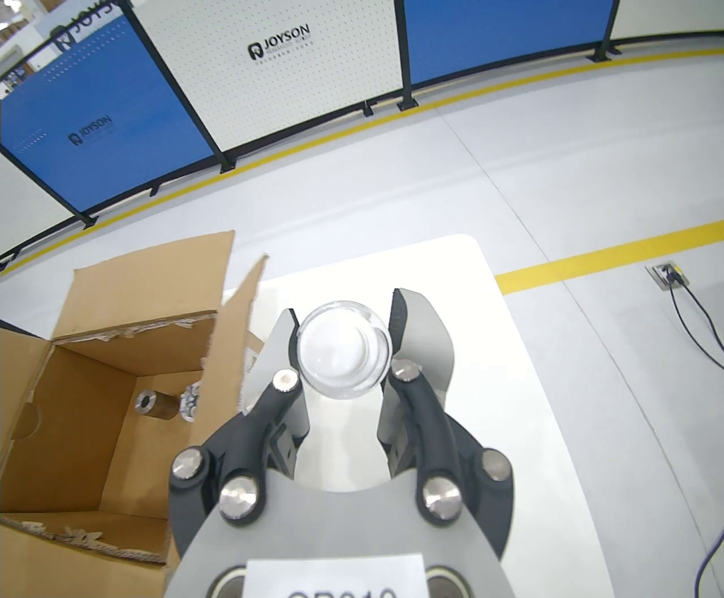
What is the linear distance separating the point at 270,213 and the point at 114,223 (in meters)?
1.571

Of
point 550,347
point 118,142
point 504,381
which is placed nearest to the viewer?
point 504,381

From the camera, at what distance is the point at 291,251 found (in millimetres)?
1516

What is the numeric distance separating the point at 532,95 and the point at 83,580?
2.686 m

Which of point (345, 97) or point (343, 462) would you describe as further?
point (345, 97)

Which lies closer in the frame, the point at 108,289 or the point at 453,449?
the point at 453,449

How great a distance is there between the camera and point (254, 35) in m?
1.580

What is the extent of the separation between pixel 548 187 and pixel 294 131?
1857 millimetres

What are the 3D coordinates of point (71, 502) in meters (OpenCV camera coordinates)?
(-0.396, 0.282, 0.351)

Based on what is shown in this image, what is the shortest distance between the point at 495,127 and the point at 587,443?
1.772m

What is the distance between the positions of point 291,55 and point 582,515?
2.430 m

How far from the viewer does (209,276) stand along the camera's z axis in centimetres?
32.8

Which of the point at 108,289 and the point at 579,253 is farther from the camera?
the point at 579,253

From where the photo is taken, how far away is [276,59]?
5.582ft

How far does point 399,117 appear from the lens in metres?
1.962

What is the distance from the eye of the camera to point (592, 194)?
3.896ft

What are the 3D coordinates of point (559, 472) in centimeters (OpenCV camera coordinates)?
(22.5, 18.5, 28.0)

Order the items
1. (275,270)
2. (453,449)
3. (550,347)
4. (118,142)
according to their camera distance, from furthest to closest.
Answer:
(118,142) → (275,270) → (550,347) → (453,449)

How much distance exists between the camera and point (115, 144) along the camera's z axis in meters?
1.940

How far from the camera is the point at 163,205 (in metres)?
2.153

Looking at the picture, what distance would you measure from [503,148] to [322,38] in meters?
1.351

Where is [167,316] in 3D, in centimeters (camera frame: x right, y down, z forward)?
(-21.7, 1.9, 31.7)

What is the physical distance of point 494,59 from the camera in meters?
1.791
